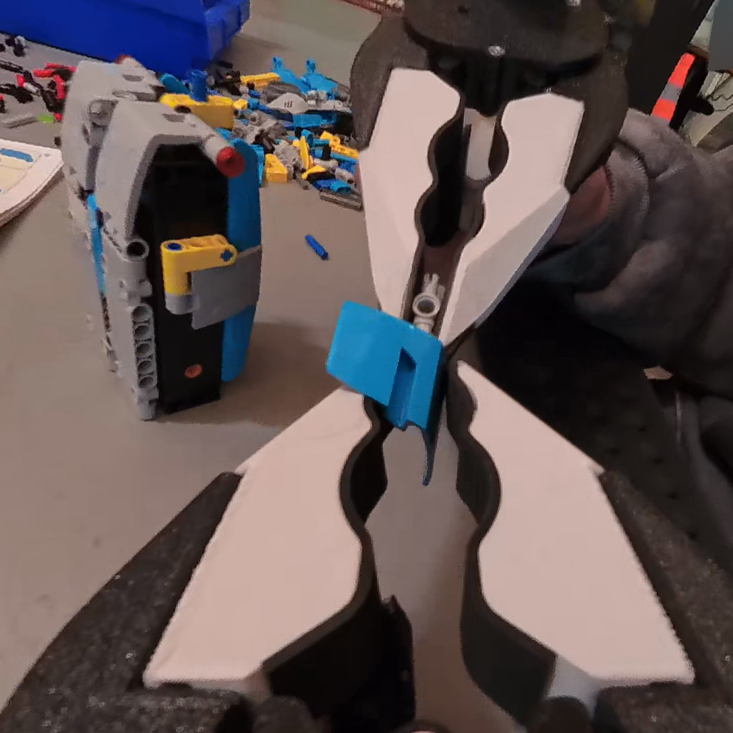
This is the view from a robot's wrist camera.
Between the spot at <272, 238> and the spot at <486, 172>, the object deeper in the scene is the spot at <272, 238>.
Looking through the camera, the spot at <347, 450> is about 9.9 cm away.
Comparing the spot at <713, 98> and the spot at <711, 389>, the more distant object is the spot at <713, 98>.
The spot at <622, 395> has a depth from the camera of 27.6 cm.
The image puts the spot at <620, 245> at a depth of 28.1 cm.
